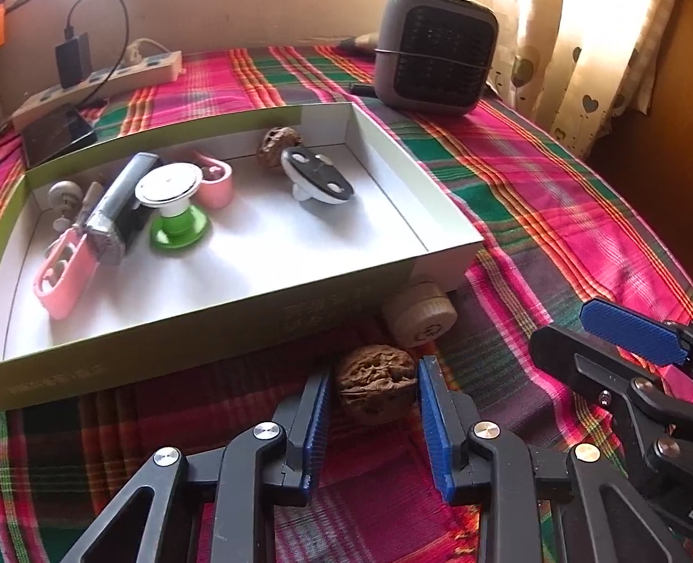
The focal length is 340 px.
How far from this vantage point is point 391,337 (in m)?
0.142

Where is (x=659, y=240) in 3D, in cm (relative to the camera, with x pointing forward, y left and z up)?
(24.9, -34.1, 4.6)

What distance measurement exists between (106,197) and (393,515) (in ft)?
0.616

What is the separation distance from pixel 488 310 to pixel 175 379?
0.147 metres

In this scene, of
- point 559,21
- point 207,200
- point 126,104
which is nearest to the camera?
point 207,200

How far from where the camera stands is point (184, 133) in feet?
0.597

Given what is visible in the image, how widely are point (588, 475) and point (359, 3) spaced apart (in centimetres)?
66.4

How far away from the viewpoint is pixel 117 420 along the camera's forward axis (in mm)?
102

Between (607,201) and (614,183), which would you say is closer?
(607,201)

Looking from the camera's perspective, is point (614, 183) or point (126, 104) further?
point (614, 183)

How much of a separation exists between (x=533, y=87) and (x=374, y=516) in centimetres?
56.1

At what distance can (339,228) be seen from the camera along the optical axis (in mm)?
179

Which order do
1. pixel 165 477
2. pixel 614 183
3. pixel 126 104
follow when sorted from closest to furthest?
pixel 165 477
pixel 126 104
pixel 614 183

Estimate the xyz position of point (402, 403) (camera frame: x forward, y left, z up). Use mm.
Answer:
(109, -19, -42)

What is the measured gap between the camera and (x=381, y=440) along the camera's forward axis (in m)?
0.114

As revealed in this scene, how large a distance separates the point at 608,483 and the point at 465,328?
0.105 metres

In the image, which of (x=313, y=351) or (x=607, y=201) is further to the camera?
(x=607, y=201)

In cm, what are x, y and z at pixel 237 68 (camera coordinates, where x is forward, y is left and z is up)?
(35.4, 14.5, 27.0)

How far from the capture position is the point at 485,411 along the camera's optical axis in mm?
124

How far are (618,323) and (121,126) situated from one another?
0.390m

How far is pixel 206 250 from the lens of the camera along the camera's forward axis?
15.9cm

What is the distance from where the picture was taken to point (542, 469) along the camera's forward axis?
63mm

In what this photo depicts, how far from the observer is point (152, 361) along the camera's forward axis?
0.104 metres
